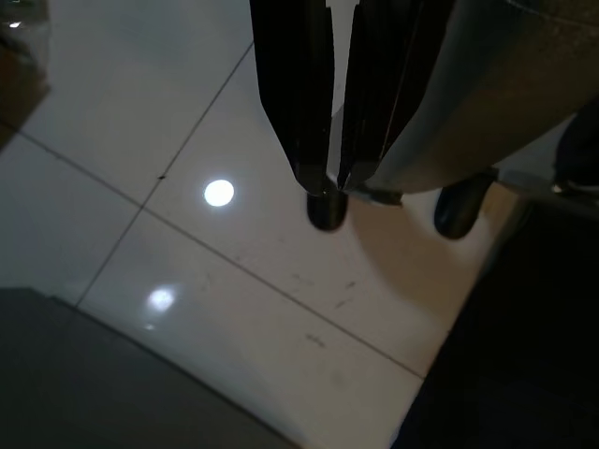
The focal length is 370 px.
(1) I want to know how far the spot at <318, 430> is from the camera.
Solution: Around 58.0 cm.
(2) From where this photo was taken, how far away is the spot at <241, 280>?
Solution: That's 59.7 cm.
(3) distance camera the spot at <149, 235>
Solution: It's 58.8 cm away.
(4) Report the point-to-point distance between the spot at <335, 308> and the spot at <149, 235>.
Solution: Close to 31.9 cm.
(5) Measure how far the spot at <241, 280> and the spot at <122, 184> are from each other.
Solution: Just about 24.1 cm.
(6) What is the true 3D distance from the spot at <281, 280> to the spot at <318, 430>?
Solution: roughly 24.3 cm
